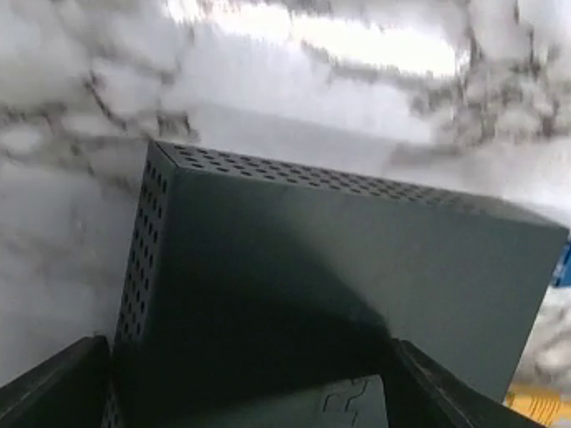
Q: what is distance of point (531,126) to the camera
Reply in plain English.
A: 176 mm.
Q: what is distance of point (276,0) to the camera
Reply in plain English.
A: 140 mm.
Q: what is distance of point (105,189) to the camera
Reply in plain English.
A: 138 mm.
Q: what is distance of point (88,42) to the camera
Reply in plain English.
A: 129 mm.
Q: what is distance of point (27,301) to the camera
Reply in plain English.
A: 139 mm.
